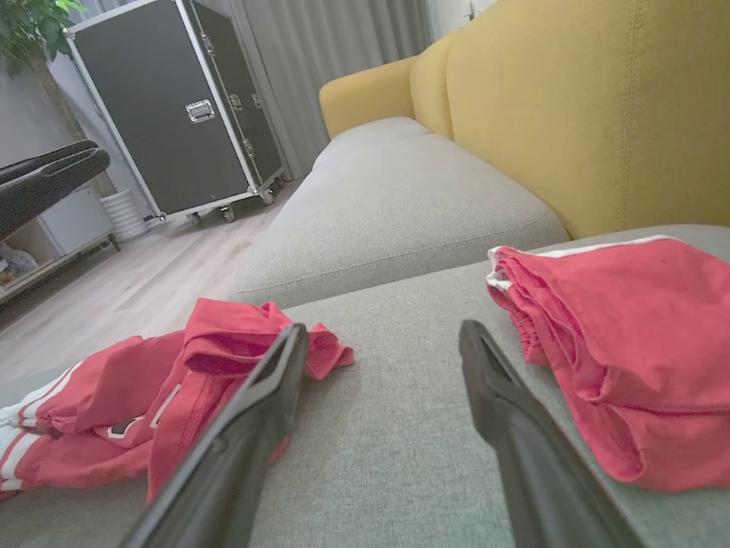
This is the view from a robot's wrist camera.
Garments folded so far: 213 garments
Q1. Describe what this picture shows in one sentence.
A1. Two gripper fingers reach over a grey sofa seat with red clothing on either side, with a yellow backrest, a black wheeled case and a potted plant in the background.

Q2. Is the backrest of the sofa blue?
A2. No, it is yellow.

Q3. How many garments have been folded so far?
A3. 213 garments

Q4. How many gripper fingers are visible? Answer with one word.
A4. Two

Q5. distance camera the yellow backrest @ (652,100)
Roughly is fine.
A5. 0.4 meters

